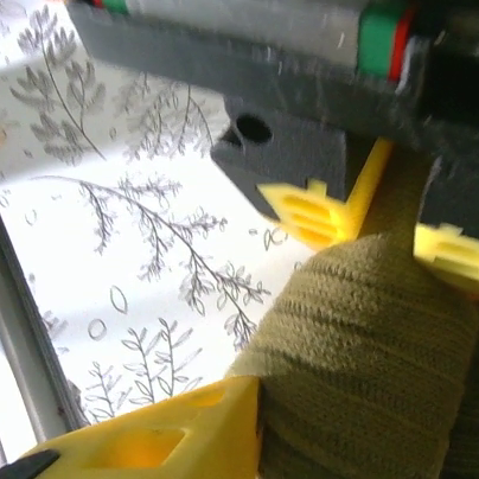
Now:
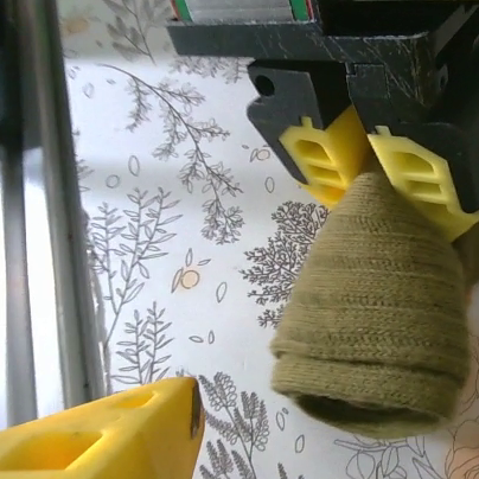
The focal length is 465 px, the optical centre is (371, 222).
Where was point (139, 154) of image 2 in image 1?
[120, 282]
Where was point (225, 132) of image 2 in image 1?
[221, 220]
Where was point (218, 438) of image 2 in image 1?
out of view
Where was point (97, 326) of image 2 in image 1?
out of view
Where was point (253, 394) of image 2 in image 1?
out of view
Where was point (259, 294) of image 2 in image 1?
hidden
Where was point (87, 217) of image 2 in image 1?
[76, 390]
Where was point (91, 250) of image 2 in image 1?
hidden
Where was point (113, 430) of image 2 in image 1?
on the gripper
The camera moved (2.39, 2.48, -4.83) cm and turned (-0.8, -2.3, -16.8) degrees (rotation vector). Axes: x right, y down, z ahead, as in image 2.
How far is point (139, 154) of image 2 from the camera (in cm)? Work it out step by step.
Match in image 1: (120, 282)
Lens distortion: small
With the camera's turn undone = (120, 282) rotated by (0.8, 2.3, 16.8) degrees = (138, 204)
Shift in y = 204 - 154 = 50 px
Pixels from centre = 204 - 222 = -18 px
Depth = (focal length × move down - pixels from centre × move ahead) / shift = (465 × 2.48 - (-18) × (-4.83)) / 50 = (1153.2 - 86.94) / 50 = 1066.26 / 50 = 21.3 cm
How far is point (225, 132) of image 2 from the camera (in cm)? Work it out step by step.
Match in image 1: (221, 220)
Lens distortion: small
With the camera's turn undone = (221, 220) rotated by (0.8, 2.3, 16.8) degrees = (249, 174)
Shift in y = 174 - 132 = 42 px
Pixels from centre = 174 - 222 = -48 px
Depth = (focal length × move down - pixels from centre × move ahead) / shift = (465 × 2.48 - (-48) × (-4.83)) / 42 = (1153.2 - 231.84) / 42 = 921.36 / 42 = 21.9 cm
